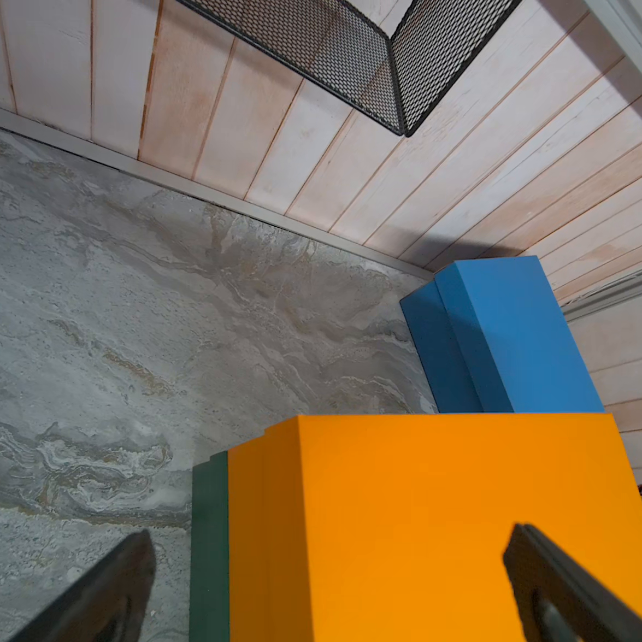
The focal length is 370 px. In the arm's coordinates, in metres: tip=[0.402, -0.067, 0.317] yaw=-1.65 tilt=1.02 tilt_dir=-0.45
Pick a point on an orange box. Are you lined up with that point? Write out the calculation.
Orange box: at (375, 508)
Spot straight below the gripper: (159, 529)
Offset right in the image ≈ 0.062 m
Offset up in the image ≈ 0.010 m
Image right, in the arm's axes = (cos(yaw), sin(yaw)) = (cos(-1.65), sin(-1.65)) = (-0.079, -0.997)
Image up, in the arm's axes = (-sin(yaw), cos(yaw)) = (0.997, -0.079)
Move = offset right × image right + offset up × image up = 0.062 × (-0.079, -0.997) + 0.010 × (0.997, -0.079) = (0.005, -0.063) m
Goal = tip + move = (0.402, -0.067) + (0.005, -0.063) = (0.407, -0.130) m
Length of the move = √(0.005² + (-0.063)²) = 0.063 m
Lined up (within 0.02 m)? 0.063 ≥ 0.02, so no
